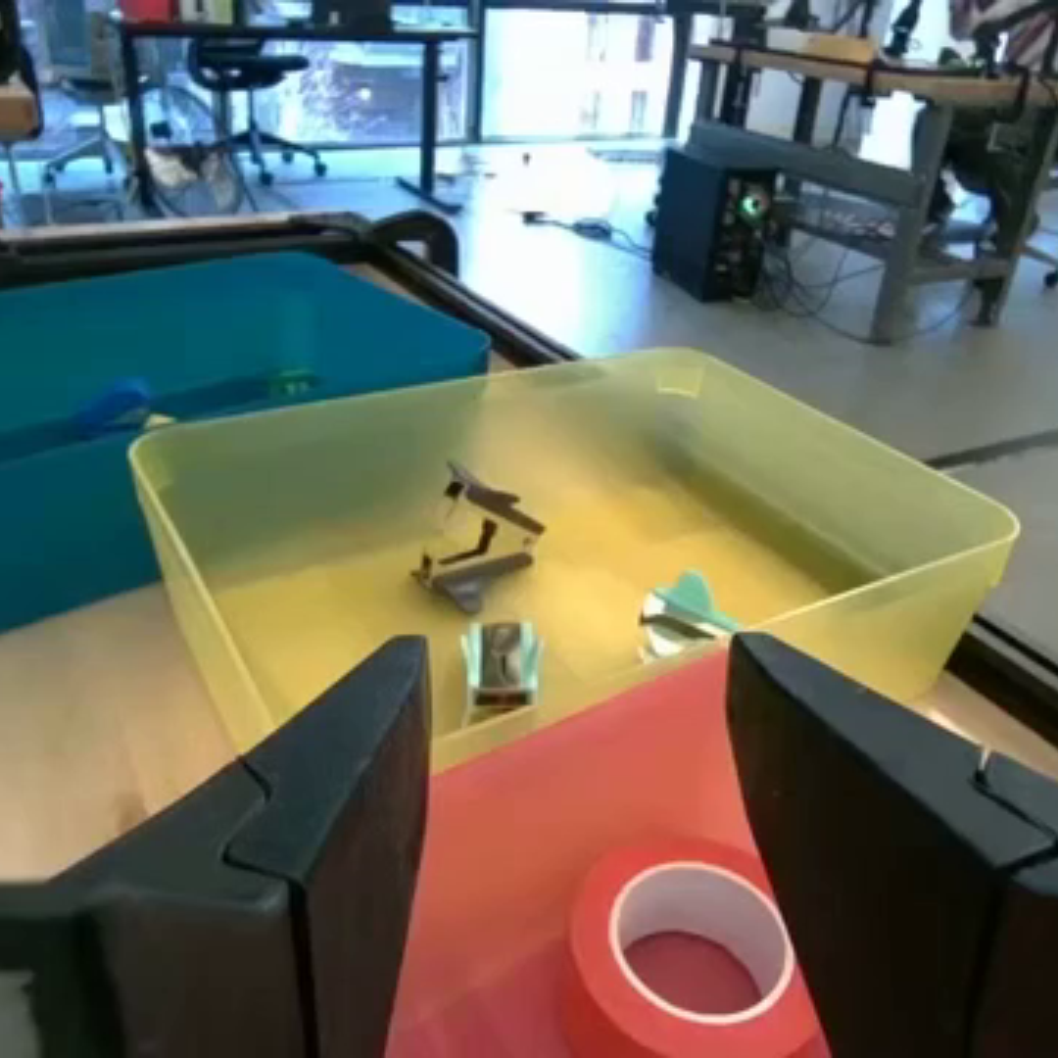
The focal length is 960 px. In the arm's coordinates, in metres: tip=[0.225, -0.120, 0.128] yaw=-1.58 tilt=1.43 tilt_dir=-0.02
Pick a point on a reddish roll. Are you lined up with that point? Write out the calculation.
Reddish roll: pixel (680, 883)
Where the gripper would land if lowered straight down: below the picture
Offset right in the picture ≈ 0.035 m
Offset up in the picture ≈ 0.080 m
Picture right, in the arm's axes = (cos(yaw), sin(yaw)) = (cos(-1.58), sin(-1.58)) = (-0.009, -1.000)
Picture up, in the arm's axes = (-sin(yaw), cos(yaw)) = (1.000, -0.009)
Move = offset right × picture right + offset up × picture up = 0.035 × (-0.009, -1.000) + 0.080 × (1.000, -0.009) = (0.080, -0.036) m
Goal = tip + move = (0.225, -0.120) + (0.080, -0.036) = (0.305, -0.156) m
Length of the move = √(0.080² + (-0.036)²) = 0.088 m
Lined up (within 0.02 m)? 0.088 ≥ 0.02, so no
